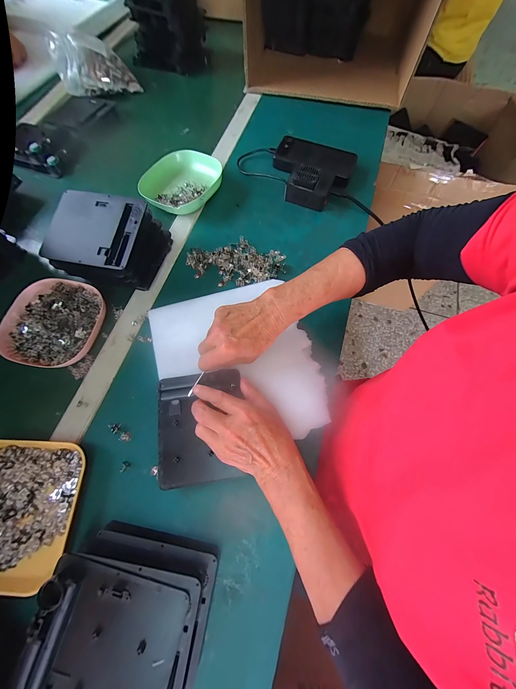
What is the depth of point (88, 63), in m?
0.51
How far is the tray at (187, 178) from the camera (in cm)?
46.1
